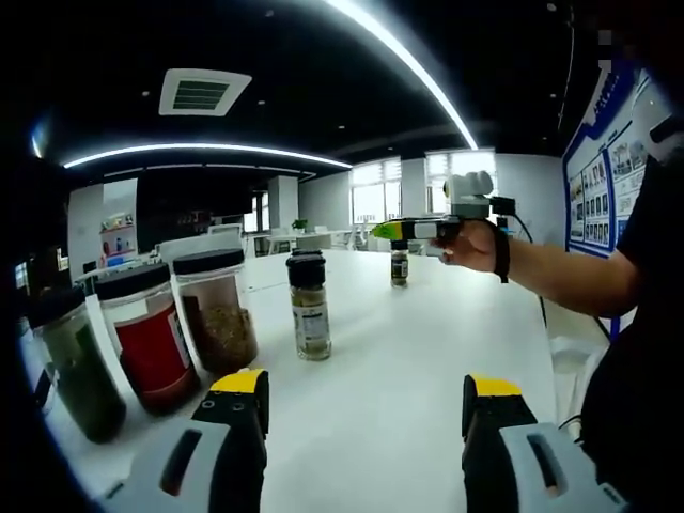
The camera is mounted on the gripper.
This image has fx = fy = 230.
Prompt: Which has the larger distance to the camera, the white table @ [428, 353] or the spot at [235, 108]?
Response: the spot at [235, 108]

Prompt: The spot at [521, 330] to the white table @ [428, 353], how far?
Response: 15.1cm

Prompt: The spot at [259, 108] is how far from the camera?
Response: 217.0cm

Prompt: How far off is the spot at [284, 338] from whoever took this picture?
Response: 27.4cm

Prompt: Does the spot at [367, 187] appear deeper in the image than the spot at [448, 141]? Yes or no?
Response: yes

